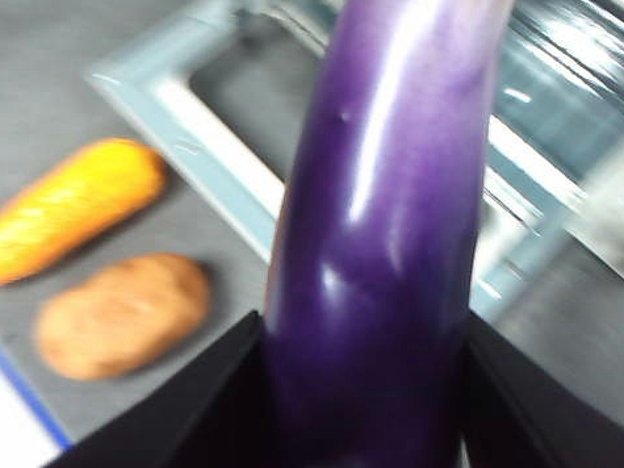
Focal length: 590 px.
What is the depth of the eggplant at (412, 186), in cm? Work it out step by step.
True size ≈ 3.2 cm
Opposite edges: (295, 171), (481, 196)
Size in the image = √((481 − 295)² + (196 − 171)²) = 188 px
Distance = focal length × true size / size in the image = 590 × 3.2 / 188 = 10.0 cm
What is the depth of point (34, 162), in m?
0.416
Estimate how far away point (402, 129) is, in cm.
9.3
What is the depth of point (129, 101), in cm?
44.1
